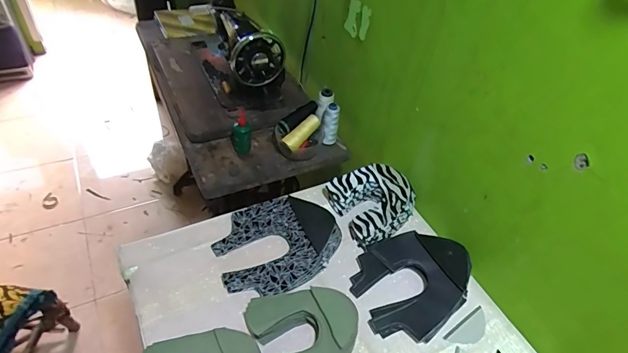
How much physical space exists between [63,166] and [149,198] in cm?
45.1

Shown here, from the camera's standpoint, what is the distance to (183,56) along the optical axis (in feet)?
3.798

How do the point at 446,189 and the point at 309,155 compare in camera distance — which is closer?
the point at 446,189

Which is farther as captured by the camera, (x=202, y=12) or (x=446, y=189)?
(x=202, y=12)

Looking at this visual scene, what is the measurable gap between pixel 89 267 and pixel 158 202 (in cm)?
37.5

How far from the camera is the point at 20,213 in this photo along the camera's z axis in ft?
5.265

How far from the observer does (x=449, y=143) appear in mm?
769

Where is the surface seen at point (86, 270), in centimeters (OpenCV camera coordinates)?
(-85.5, 35.5, 148.5)

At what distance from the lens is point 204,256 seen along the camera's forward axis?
29.99 inches

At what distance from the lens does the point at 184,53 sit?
1161mm

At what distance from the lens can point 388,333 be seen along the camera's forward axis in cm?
69.0

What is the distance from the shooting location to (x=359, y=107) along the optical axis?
99.9 cm

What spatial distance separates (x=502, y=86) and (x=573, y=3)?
0.503ft

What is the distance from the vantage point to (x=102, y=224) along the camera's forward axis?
163.2 cm

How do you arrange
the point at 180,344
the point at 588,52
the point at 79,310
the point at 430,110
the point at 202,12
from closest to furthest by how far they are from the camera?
the point at 588,52
the point at 180,344
the point at 430,110
the point at 202,12
the point at 79,310

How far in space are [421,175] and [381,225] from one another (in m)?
0.149

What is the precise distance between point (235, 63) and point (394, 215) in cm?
52.6

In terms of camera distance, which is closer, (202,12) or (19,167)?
(202,12)

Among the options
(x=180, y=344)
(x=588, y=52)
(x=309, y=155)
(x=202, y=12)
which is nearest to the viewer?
(x=588, y=52)

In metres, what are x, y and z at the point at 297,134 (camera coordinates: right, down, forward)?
(-0.040, -0.102, 0.959)

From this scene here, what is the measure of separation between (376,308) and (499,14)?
52.7 cm

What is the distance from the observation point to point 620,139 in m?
0.492

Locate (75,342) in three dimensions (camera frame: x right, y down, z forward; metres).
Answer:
(-0.785, 0.548, 1.303)
